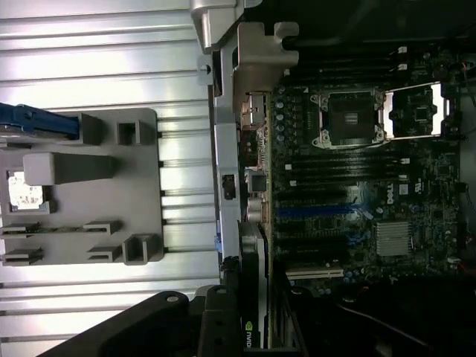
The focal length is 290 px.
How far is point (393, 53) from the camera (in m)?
0.361
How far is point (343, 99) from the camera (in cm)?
37.0
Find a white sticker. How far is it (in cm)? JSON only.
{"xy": [404, 187], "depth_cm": 37.9}
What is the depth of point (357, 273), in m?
0.387
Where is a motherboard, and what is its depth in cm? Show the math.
Pixel: (364, 193)
Endpoints: (362, 91), (366, 280)
Size in the image = sqrt((366 - 362)^2 + (280 - 91)^2) = 189 px
Physical size: about 24.9 cm
Depth = focal length * physical size / size in the image = 290 * 24.9 / 189 = 38.2 cm
